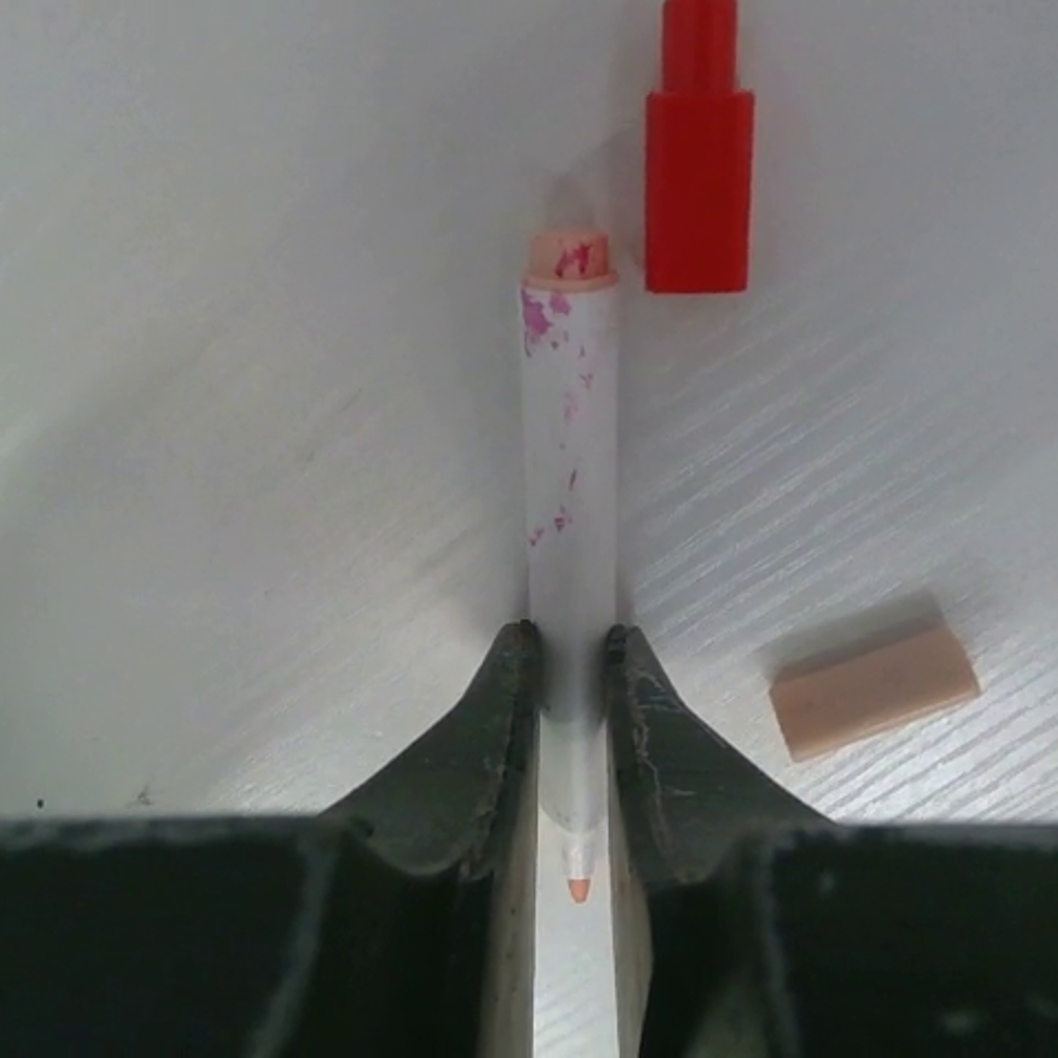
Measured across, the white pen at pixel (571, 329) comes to 0.013 meters.
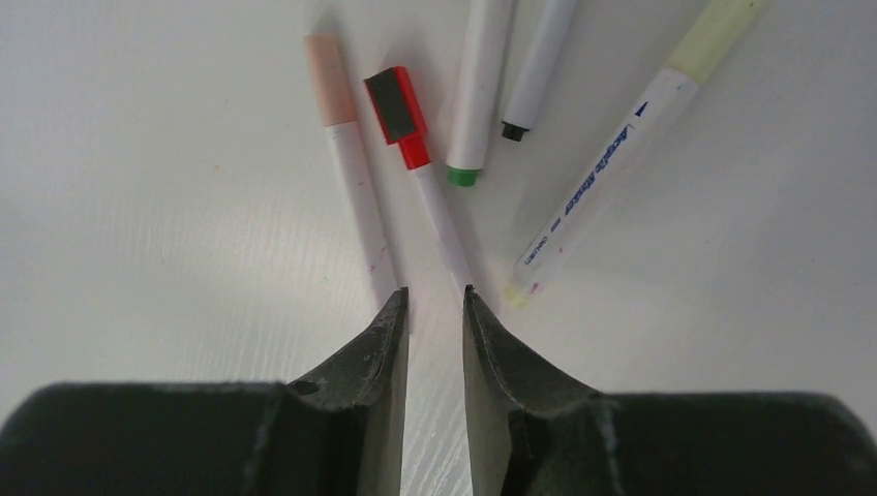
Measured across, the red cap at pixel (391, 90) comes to 0.015 meters.
